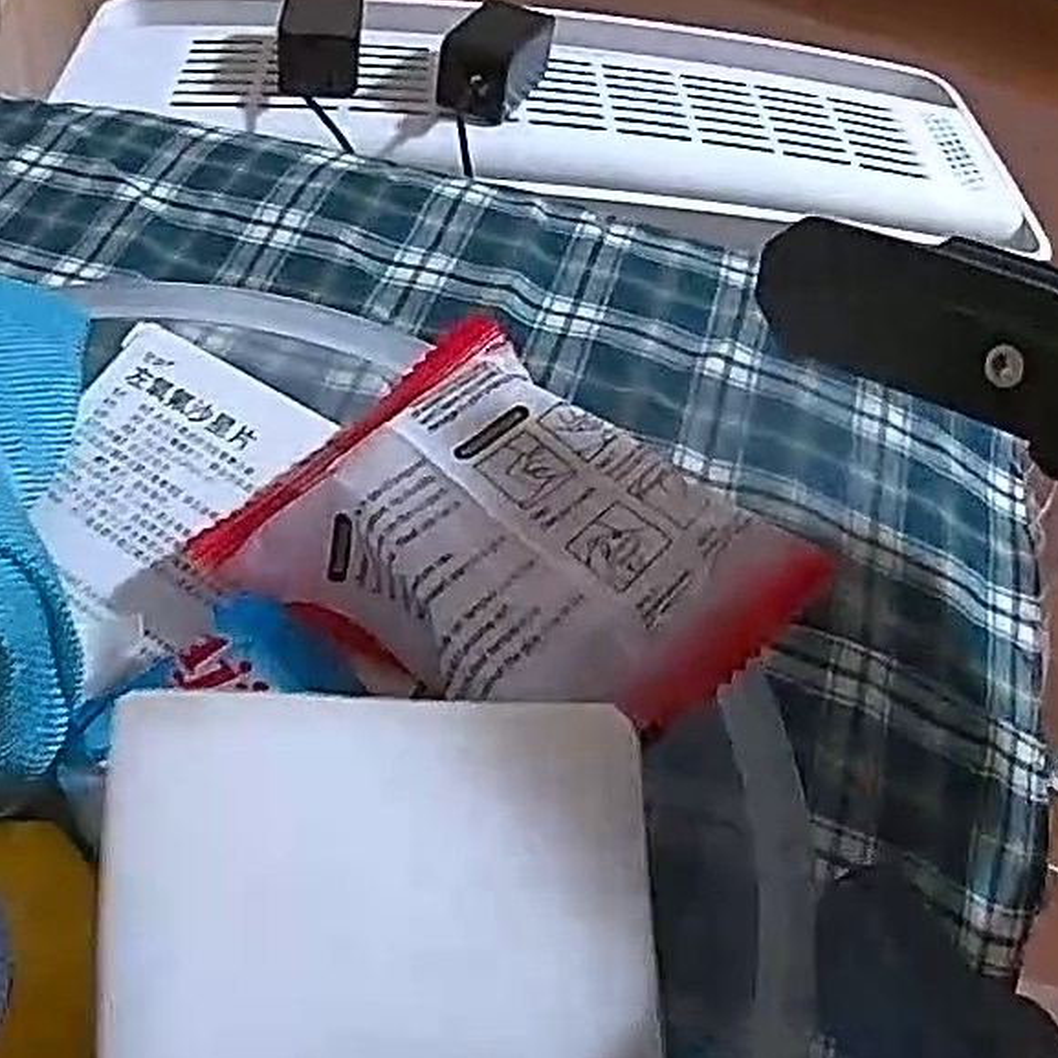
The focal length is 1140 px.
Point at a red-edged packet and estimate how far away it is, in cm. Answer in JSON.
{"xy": [519, 540], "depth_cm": 15.9}
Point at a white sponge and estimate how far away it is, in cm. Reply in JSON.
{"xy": [373, 906], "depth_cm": 11.2}
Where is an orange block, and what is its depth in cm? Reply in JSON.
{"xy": [43, 954], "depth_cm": 12.6}
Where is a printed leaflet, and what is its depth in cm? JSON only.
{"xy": [167, 451], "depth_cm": 19.5}
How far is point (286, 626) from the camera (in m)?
0.160
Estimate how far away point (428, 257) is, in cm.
27.5
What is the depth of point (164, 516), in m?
0.190
